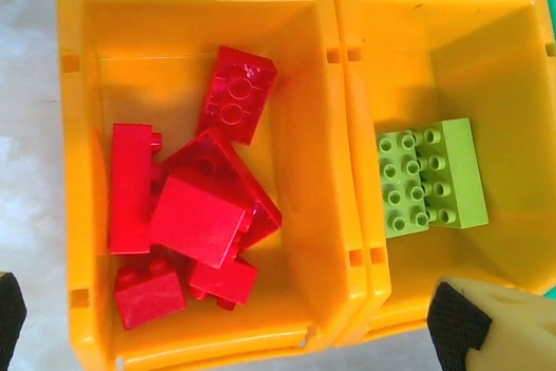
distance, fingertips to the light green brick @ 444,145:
7.9 in
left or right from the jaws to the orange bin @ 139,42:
left
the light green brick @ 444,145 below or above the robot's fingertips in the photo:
above
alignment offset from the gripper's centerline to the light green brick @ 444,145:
right by 5.1 in; down by 1.4 in
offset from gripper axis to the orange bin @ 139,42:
left by 1.8 in; up by 0.9 in
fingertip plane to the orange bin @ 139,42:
5.9 in
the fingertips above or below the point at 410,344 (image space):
above
